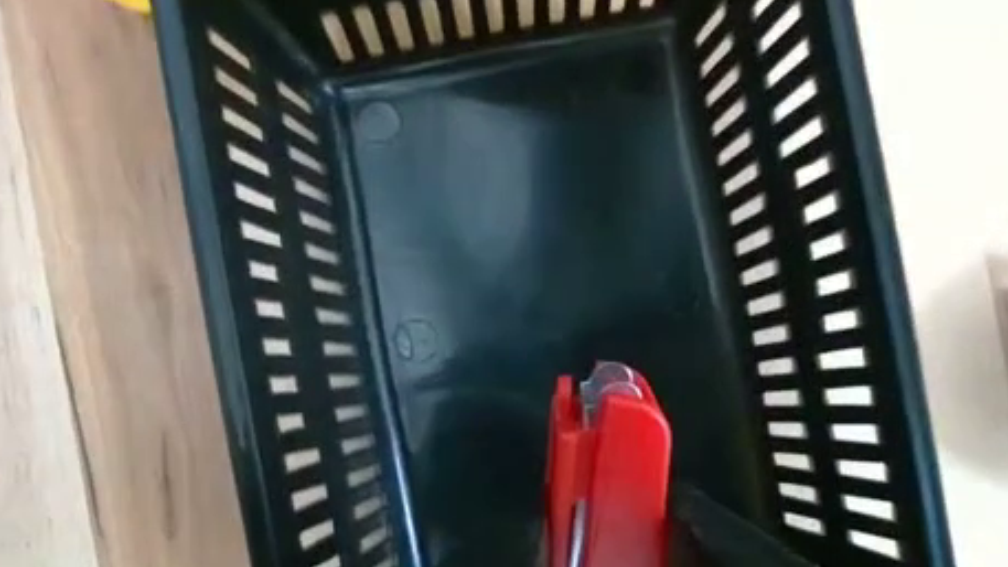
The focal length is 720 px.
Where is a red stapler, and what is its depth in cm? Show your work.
Position in the image: (607, 519)
Opposite edges: (548, 508), (667, 513)
Span in the image = √((667 - 548)² + (513 - 508)²) = 119 px
Real span ≈ 1.5 cm
Depth = focal length · real span / span in the image = 720 · 1.5 / 119 = 9.1 cm
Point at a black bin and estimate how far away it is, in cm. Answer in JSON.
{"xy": [550, 321], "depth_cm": 16.8}
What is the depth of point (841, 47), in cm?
11.7
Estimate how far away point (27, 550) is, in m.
0.17
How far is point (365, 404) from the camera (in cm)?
16.0
